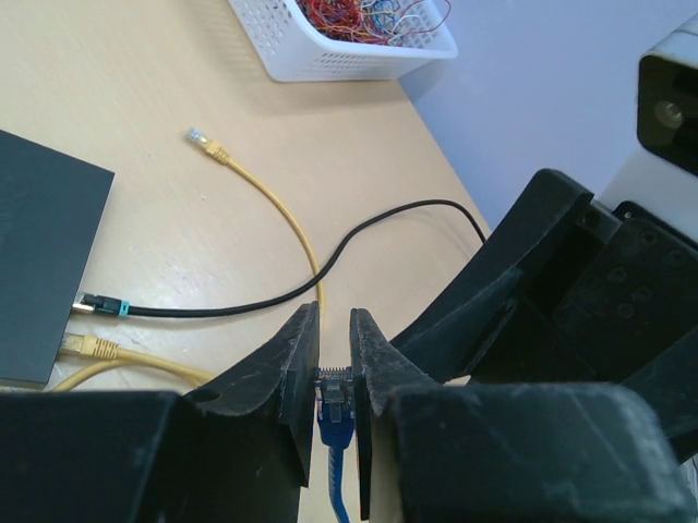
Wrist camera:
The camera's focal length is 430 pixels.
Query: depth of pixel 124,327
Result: 0.304 meters
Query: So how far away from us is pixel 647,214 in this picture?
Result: 0.149 meters
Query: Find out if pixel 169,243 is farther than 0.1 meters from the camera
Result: Yep
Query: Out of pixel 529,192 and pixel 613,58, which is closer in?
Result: Pixel 529,192
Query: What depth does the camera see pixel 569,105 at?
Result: 0.630 meters
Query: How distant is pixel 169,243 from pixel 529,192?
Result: 0.289 meters
